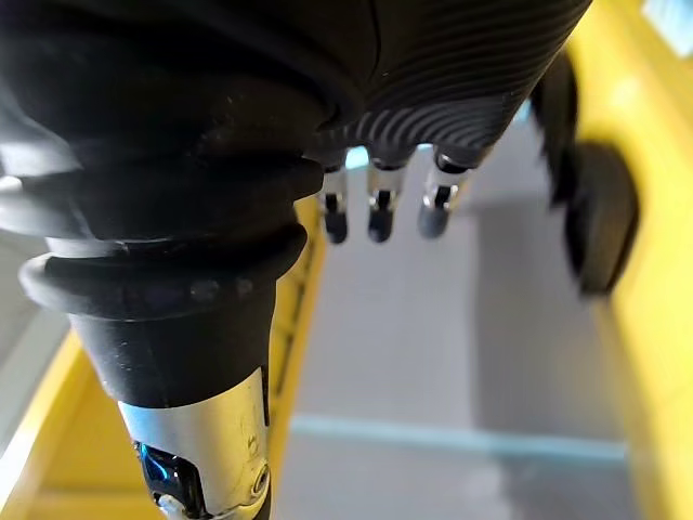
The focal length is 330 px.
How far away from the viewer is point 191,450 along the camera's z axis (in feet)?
0.257

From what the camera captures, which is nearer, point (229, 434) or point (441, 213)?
point (229, 434)

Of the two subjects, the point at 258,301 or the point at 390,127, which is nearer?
the point at 258,301

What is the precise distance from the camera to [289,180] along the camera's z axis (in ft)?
0.204

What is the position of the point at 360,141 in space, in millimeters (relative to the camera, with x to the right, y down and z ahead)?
(6, -40, 98)

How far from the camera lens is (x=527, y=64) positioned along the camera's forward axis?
69mm

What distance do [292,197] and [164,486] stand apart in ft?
0.260

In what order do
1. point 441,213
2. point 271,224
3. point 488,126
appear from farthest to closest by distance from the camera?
point 441,213, point 488,126, point 271,224

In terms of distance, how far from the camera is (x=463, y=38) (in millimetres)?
61

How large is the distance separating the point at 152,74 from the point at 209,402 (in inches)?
2.45

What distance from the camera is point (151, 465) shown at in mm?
79

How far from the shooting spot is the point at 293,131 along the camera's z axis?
0.060m

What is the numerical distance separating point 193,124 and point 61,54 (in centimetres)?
1.5

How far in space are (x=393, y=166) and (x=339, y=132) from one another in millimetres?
41

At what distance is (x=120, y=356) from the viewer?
0.063 meters

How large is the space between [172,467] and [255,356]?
0.119ft

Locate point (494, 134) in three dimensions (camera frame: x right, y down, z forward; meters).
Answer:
(0.044, -0.039, 0.092)

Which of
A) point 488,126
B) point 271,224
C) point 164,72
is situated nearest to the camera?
point 164,72

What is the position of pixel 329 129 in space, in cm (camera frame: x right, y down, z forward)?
(-0.2, -3.4, 7.7)

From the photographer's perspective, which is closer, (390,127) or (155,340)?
(155,340)

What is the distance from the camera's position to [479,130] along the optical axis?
0.089m

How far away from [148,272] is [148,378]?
0.084ft

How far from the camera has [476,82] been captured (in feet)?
0.240
